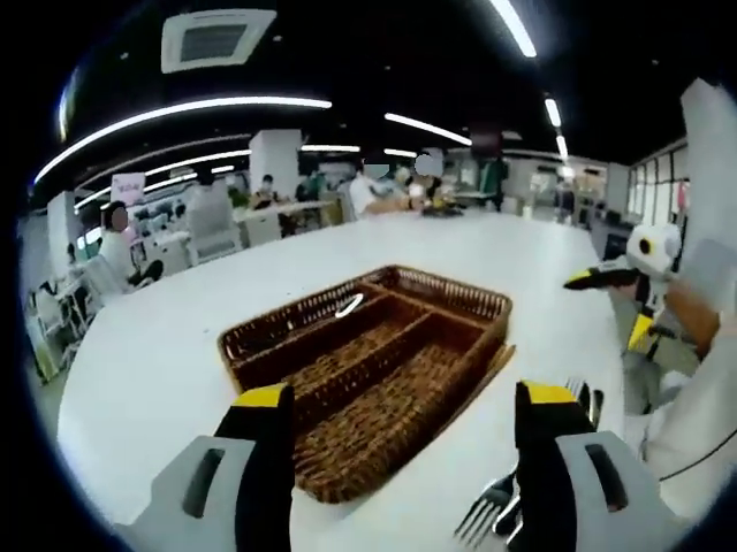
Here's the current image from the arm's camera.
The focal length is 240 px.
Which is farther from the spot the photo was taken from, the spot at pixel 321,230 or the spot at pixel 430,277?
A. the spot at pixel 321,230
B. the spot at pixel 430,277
A. the spot at pixel 321,230
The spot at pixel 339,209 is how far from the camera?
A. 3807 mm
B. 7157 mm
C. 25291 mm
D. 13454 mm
A. 3807 mm
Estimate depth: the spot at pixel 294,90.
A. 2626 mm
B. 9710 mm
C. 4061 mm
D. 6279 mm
A. 2626 mm
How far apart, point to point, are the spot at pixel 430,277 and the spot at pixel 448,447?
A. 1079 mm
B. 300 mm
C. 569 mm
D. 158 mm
B. 300 mm
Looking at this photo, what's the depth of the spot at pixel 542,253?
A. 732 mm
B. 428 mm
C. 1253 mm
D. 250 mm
A. 732 mm
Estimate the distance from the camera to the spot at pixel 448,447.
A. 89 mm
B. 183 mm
B. 183 mm
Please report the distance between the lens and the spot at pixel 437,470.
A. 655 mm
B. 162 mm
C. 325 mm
B. 162 mm
